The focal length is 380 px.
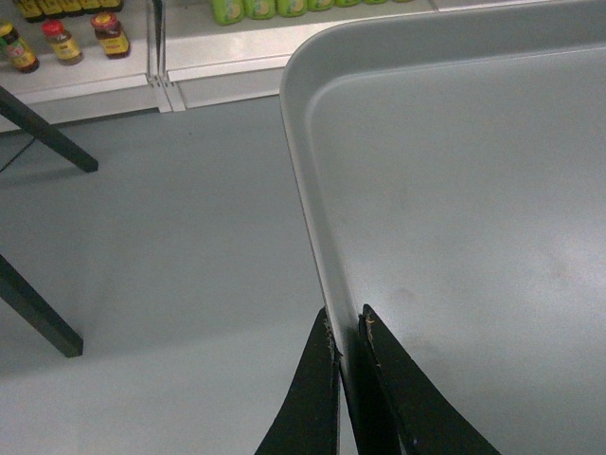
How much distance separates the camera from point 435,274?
0.11 metres

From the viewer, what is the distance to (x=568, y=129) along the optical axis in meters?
0.13

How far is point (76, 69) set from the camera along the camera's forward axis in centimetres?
110.9

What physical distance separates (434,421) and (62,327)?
3.141 ft

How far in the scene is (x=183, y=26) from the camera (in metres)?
1.21

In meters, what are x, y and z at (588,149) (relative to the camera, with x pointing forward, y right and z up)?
(0.130, 0.095, 0.029)

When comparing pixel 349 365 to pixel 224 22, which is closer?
pixel 349 365

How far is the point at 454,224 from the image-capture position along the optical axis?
0.11 metres

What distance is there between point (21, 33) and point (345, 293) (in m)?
1.55

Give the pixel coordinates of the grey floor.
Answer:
(171,238)

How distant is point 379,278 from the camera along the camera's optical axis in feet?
0.35

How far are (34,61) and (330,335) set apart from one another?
4.567ft

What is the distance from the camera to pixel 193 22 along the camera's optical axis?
1218 mm

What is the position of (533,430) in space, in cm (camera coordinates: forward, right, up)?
(9.5, 5.6, -5.0)

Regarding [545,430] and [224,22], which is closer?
[545,430]

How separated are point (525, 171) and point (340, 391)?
0.296 ft

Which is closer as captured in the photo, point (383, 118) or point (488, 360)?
point (488, 360)

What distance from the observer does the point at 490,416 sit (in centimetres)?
9.8
